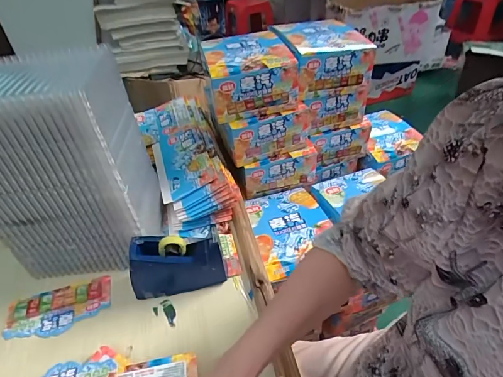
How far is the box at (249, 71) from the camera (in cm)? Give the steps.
Endpoints: (210, 83), (298, 66)
Actual size ~ 17.1 cm
Size in the image = sqrt((298 - 210)**2 + (83 - 66)**2) = 90 px
Focal length ~ 350 px
Depth = focal length * actual size / size in the image = 350 * 17.1 / 90 = 66.5 cm
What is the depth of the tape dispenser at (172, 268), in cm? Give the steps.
Endpoints: (129, 269), (222, 256)
Actual size ~ 13.8 cm
Size in the image = sqrt((222 - 129)**2 + (269 - 256)**2) = 94 px
Depth = focal length * actual size / size in the image = 350 * 13.8 / 94 = 51.4 cm
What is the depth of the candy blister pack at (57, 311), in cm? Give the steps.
Endpoints: (4, 328), (110, 297)
Actual size ~ 16.4 cm
Size in the image = sqrt((110 - 4)**2 + (328 - 297)**2) = 110 px
Depth = focal length * actual size / size in the image = 350 * 16.4 / 110 = 52.2 cm
